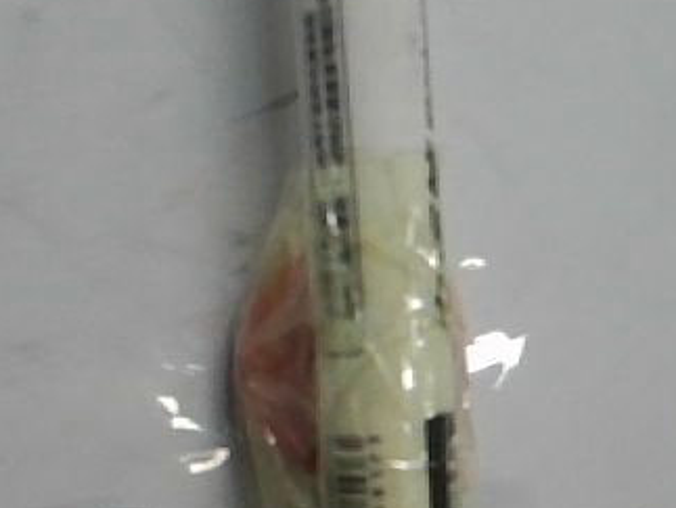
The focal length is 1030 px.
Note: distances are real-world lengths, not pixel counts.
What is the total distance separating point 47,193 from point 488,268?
0.185 feet

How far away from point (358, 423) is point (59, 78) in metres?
0.06

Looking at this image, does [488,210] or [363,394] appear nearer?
[363,394]

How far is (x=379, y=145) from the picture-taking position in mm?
113

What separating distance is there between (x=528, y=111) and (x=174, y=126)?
4.7cm

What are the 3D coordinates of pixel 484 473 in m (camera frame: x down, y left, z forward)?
(0.029, -0.019, 0.134)

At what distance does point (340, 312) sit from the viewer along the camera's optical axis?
11.3cm

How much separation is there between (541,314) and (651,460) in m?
0.03

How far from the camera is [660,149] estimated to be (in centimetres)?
14.4

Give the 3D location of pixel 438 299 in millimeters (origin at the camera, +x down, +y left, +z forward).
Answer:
(5, -11, 114)

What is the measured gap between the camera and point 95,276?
0.13 m

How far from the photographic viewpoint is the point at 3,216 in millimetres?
124

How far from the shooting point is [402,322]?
11.1cm

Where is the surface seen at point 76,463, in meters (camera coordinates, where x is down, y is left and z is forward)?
(0.025, 0.031, 0.124)

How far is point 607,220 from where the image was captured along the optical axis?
14.1cm

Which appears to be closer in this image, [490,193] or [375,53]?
[375,53]

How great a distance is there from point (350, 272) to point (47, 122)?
0.139 feet

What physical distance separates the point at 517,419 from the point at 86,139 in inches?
2.58

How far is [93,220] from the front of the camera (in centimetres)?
12.7

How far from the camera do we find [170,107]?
5.11 inches

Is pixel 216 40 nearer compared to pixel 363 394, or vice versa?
pixel 363 394
